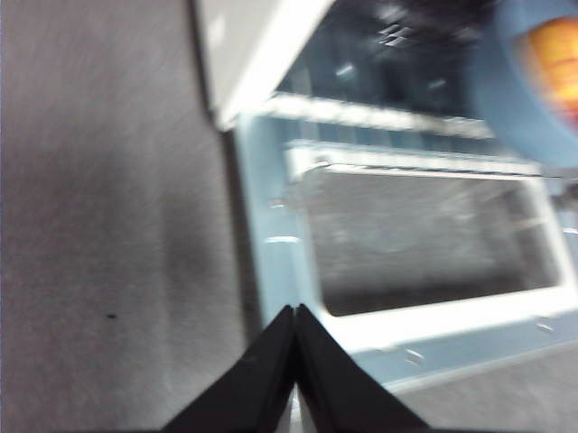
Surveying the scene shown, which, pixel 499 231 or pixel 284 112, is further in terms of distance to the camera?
pixel 499 231

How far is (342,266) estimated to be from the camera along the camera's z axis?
28.7cm

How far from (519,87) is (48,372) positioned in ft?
1.020

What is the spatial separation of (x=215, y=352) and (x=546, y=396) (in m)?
0.274

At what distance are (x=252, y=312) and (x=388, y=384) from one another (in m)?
0.087

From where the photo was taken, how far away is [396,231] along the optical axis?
0.319 metres

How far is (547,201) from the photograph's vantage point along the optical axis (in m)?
0.410

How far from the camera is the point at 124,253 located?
0.748ft

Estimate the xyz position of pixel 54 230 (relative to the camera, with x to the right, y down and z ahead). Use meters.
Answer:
(-0.127, 0.007, 0.217)

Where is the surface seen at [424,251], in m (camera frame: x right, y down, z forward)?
(0.102, 0.027, 0.325)

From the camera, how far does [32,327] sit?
0.199 meters

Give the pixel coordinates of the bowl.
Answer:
(515, 118)

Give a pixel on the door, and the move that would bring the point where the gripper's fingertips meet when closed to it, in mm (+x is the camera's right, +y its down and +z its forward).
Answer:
[424, 326], offset (77, 37, 127)

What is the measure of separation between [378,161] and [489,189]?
0.520ft

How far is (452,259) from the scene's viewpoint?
13.16 inches

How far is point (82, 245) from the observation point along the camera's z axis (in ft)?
0.723

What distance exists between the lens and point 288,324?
0.347ft

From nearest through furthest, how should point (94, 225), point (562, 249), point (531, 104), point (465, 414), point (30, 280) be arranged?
point (30, 280), point (94, 225), point (531, 104), point (465, 414), point (562, 249)

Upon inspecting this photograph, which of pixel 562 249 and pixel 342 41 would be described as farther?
pixel 562 249
